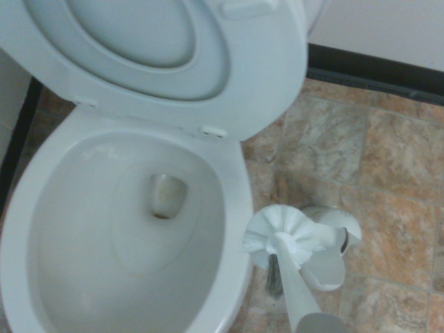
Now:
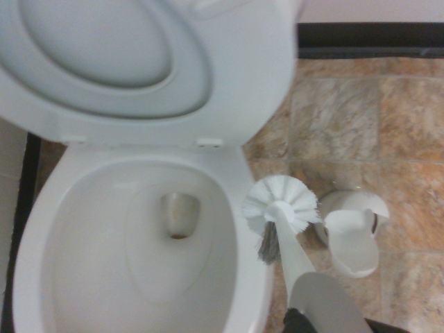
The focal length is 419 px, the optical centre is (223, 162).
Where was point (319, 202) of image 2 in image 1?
hidden
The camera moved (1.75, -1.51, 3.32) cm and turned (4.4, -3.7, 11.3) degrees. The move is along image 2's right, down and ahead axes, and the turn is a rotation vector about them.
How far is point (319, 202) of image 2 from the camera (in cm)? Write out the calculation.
In image 1: hidden, so can't triangulate
Depth ≈ 94.4 cm
